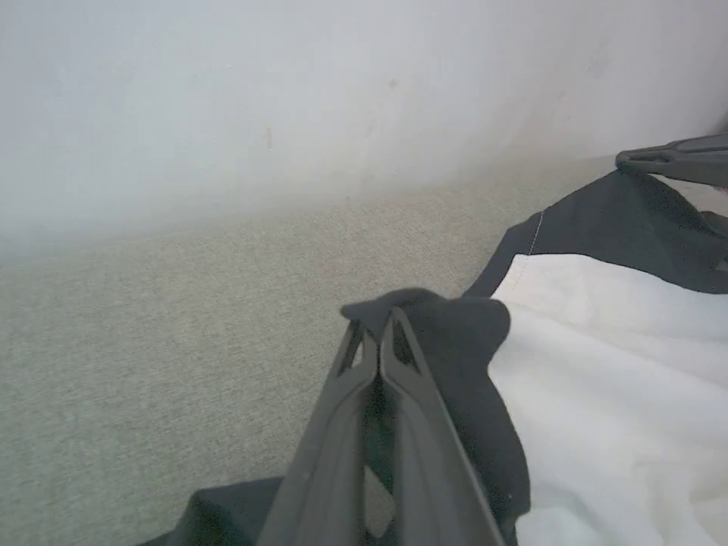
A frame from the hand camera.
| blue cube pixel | Not in the image. |
